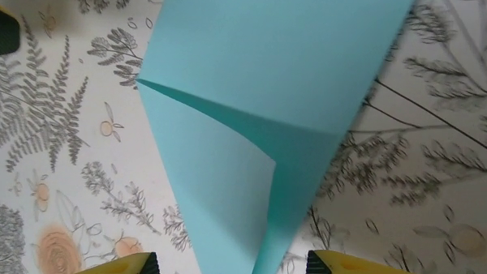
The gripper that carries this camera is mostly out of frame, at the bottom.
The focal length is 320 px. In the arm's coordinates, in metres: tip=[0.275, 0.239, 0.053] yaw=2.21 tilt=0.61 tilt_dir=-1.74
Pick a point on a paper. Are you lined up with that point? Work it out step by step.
Paper: at (269, 44)
Where the gripper would land if it went straight down: (274, 232)
Error right in the image: about 0.000 m
Error up in the image: about 0.075 m
Image right, in the arm's axes = (cos(yaw), sin(yaw)) = (cos(2.21), sin(2.21)) = (-0.597, 0.803)
Image up, in the arm's axes = (-sin(yaw), cos(yaw)) = (-0.803, -0.597)
Move = error right * image right + error up * image up = 0.000 * (-0.597, 0.803) + 0.075 * (-0.803, -0.597) = (-0.060, -0.045) m
Goal = tip + move = (0.275, 0.239) + (-0.060, -0.045) = (0.215, 0.194) m
Distance to move = sqrt((-0.060)^2 + (-0.045)^2) = 0.075 m
Lined up (within 0.02 m)? 0.075 >= 0.02, so no
